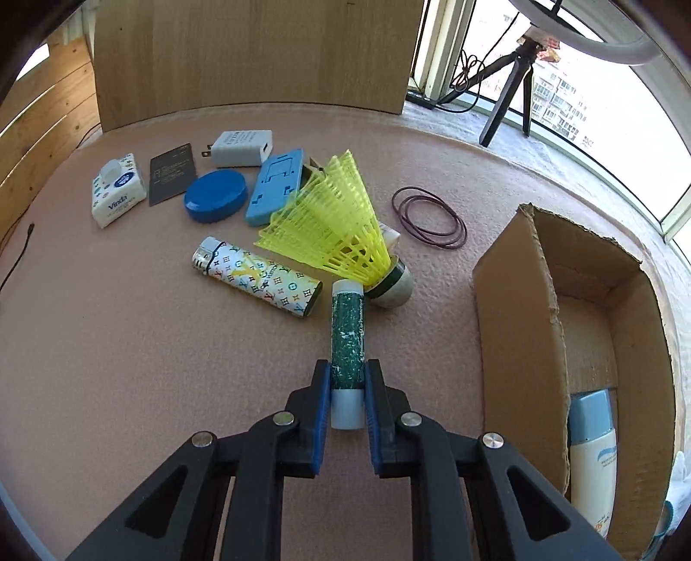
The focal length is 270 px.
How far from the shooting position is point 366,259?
125 mm

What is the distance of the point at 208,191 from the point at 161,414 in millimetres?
153

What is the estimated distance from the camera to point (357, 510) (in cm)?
9.7

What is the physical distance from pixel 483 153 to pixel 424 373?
0.27 metres

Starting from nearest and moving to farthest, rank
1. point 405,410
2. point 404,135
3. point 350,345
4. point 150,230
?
point 405,410 → point 350,345 → point 150,230 → point 404,135

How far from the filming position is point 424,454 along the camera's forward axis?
0.06 metres

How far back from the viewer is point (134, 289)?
5.43 inches

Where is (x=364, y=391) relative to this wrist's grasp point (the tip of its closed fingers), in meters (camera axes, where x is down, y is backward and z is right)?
(0.004, 0.017, 0.007)

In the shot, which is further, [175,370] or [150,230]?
[150,230]

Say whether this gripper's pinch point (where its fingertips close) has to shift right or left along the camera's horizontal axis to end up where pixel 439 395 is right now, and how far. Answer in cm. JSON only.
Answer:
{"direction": "right", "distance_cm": 4.8}

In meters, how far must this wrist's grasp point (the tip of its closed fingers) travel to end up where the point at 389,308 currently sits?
0.04

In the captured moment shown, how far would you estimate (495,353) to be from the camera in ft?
0.40

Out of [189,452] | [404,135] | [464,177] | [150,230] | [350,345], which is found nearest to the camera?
[189,452]

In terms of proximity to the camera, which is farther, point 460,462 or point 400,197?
point 400,197

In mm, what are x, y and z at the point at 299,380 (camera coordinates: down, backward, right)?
(40, -126, -23)

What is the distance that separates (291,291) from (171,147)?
25.6 cm

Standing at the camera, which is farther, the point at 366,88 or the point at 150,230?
the point at 366,88

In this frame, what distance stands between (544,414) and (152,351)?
0.19m

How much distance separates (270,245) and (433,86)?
393 mm

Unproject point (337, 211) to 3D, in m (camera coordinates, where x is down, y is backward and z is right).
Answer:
(-0.041, -0.120, -0.004)

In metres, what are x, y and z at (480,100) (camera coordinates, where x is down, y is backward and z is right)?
(-0.359, -0.334, 0.242)

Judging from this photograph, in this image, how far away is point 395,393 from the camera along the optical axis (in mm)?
98

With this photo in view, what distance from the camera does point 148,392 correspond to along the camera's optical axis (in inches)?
4.38

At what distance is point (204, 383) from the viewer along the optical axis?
11.9 cm

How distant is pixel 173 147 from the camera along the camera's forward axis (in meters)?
0.22

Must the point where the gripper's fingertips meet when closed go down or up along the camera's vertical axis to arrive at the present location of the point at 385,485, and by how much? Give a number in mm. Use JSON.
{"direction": "down", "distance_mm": 53}

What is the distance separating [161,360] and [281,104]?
1.070ft
